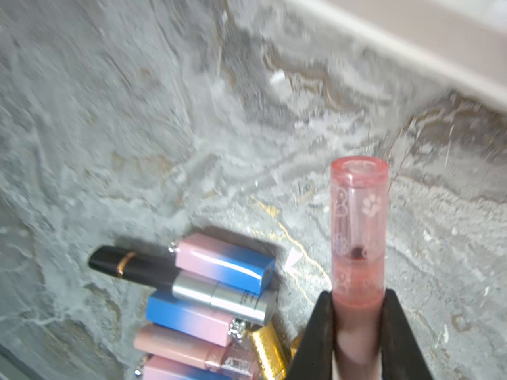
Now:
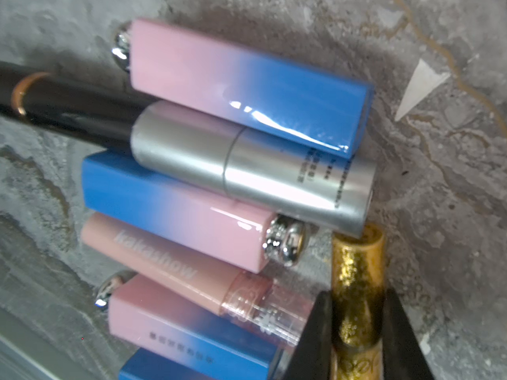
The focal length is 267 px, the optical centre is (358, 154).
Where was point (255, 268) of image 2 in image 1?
[224, 344]
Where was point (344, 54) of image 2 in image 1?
[263, 244]
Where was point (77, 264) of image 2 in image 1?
[117, 351]
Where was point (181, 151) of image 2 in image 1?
[193, 291]
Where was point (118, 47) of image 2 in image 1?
[171, 249]
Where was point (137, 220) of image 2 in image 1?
[167, 322]
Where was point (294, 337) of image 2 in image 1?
[238, 379]
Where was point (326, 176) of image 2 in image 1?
[251, 300]
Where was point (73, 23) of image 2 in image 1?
[144, 227]
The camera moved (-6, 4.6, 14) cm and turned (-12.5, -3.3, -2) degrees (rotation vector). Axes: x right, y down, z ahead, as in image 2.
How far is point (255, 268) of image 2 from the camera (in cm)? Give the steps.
Same point in image 1: (224, 344)
Lens distortion: small, but non-square pixels can throw off triangulation
Depth ≈ 9.0 cm
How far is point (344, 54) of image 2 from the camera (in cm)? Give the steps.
Same point in image 1: (263, 244)
Lens distortion: small, but non-square pixels can throw off triangulation
Depth ≈ 8.5 cm
